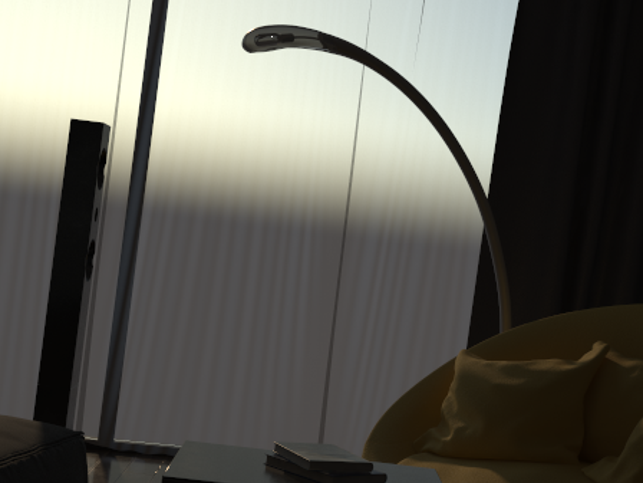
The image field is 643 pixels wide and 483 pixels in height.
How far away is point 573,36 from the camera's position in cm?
557

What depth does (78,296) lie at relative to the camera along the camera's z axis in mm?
2770

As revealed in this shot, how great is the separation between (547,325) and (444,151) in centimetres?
152

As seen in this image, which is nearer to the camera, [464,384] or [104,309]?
[464,384]

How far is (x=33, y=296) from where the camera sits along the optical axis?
18.8 feet

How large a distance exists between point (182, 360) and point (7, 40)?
1638mm

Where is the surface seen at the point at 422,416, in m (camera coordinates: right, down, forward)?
(0.35, 0.60, 4.35)

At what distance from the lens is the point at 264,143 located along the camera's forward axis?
228 inches

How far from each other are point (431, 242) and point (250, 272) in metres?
0.85

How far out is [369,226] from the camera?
5890 millimetres

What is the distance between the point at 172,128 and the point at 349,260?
3.31 ft

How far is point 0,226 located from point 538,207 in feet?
7.84

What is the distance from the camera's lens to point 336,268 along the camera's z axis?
5.85 metres

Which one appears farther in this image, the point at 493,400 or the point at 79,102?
the point at 79,102

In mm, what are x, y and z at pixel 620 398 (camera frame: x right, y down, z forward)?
(944, 496, 3953)

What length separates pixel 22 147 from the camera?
572 cm

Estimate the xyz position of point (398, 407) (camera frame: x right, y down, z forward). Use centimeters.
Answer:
(27, 58, 438)

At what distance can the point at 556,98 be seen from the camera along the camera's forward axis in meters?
5.60

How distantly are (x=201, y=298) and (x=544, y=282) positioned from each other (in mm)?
1554

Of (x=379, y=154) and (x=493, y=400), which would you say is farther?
(x=379, y=154)

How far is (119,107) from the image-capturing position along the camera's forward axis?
5.75m
